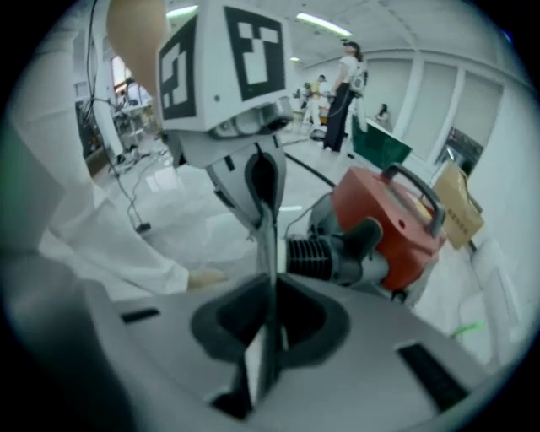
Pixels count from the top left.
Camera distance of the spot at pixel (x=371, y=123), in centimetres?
About 151.1 centimetres.

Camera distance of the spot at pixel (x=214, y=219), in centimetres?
About 61.3 centimetres.

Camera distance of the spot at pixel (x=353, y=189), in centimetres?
About 16.7 centimetres.

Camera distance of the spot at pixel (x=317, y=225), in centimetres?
About 23.3 centimetres.

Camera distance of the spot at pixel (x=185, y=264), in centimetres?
About 44.3 centimetres.

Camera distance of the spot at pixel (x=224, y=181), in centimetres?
About 10.0 centimetres.

